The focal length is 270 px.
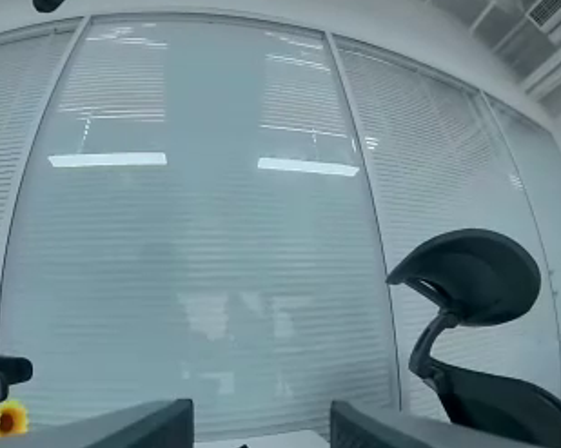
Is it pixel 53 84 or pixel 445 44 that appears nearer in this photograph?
pixel 53 84

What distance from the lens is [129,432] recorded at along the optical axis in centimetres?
6.2

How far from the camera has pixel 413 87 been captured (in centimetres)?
126.4

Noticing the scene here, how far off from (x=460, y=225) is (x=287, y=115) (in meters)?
0.763

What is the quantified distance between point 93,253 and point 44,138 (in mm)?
433

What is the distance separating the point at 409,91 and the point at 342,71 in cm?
37.5

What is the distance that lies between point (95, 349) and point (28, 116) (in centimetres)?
78.7

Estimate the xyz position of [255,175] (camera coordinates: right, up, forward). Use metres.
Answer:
(-0.073, 0.145, 0.804)

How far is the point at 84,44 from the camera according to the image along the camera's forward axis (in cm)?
86.2

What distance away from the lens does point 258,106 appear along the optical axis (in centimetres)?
91.7

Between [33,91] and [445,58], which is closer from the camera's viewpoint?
[33,91]

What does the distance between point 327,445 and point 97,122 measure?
42.15 inches

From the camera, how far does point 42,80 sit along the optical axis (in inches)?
29.46

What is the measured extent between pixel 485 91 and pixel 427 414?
1903 millimetres

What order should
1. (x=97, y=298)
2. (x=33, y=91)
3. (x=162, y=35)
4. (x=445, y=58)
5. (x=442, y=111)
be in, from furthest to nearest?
(x=445, y=58) → (x=442, y=111) → (x=162, y=35) → (x=33, y=91) → (x=97, y=298)

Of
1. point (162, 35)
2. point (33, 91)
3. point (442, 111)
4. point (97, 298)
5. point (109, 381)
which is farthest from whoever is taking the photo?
point (442, 111)

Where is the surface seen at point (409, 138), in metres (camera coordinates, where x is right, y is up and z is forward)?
(0.527, 0.359, 1.078)

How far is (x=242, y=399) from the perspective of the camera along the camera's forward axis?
0.560 metres

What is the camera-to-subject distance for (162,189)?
0.710 meters

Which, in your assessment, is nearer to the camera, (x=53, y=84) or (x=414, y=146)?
(x=53, y=84)

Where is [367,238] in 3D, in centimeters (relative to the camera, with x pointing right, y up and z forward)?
(26.6, -4.0, 82.1)

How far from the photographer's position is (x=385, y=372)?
26.48 inches

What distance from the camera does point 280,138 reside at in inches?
34.76
